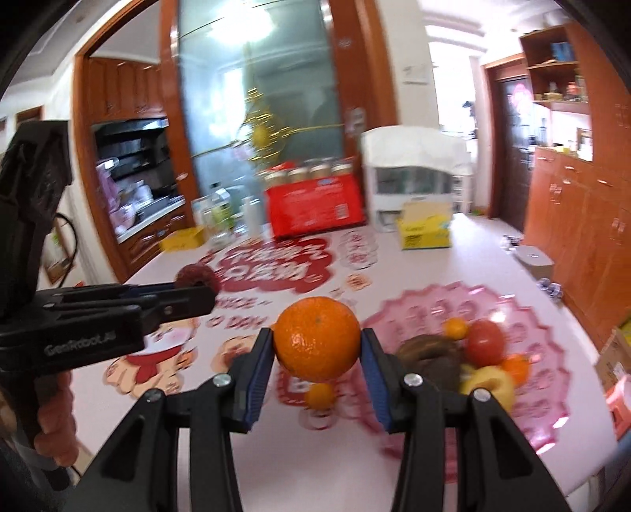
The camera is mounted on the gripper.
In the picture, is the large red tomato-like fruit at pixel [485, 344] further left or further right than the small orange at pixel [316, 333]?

Right

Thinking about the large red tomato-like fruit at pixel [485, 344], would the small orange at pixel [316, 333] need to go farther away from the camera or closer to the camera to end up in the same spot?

Farther

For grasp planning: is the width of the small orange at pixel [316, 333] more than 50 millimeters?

No

